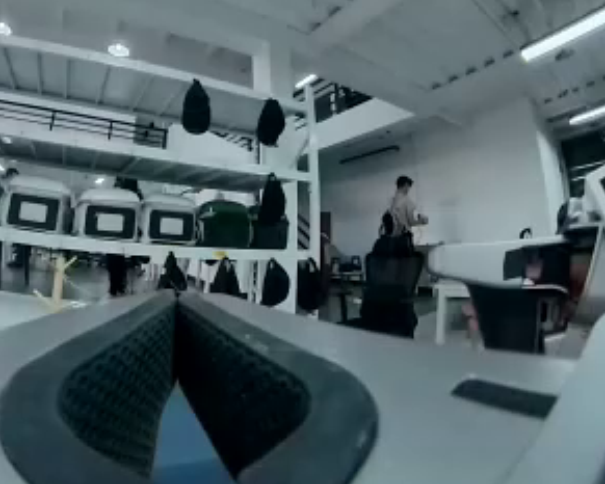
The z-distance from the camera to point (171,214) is 1.42 m.
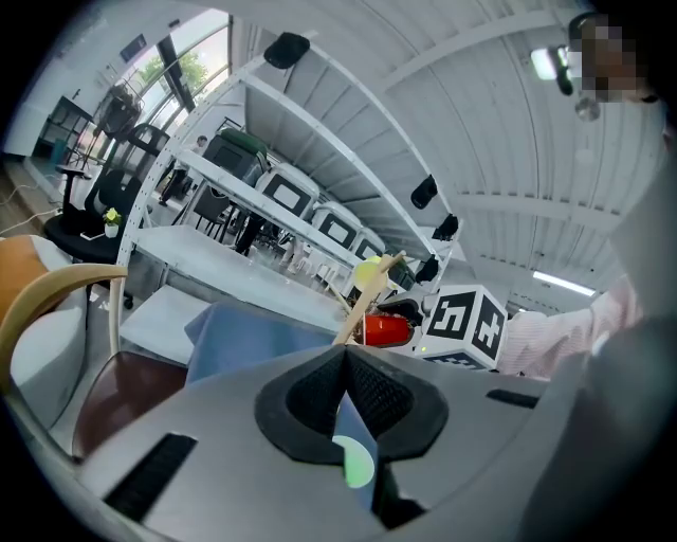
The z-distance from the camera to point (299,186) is 0.75 m.
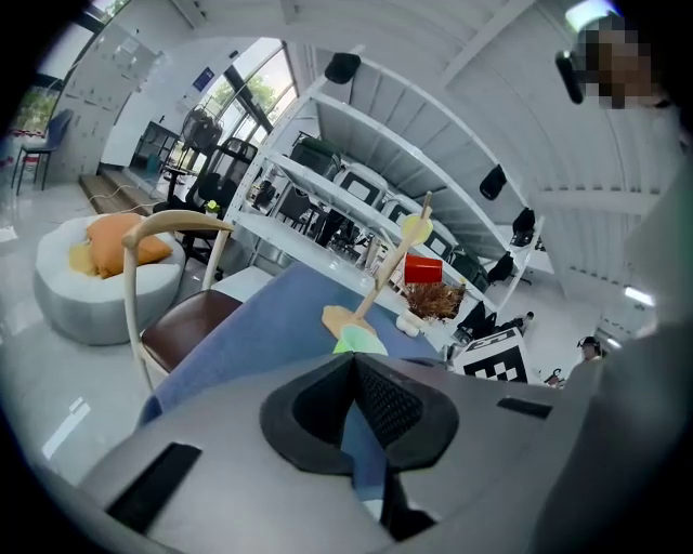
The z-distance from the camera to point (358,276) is 1.13 m.
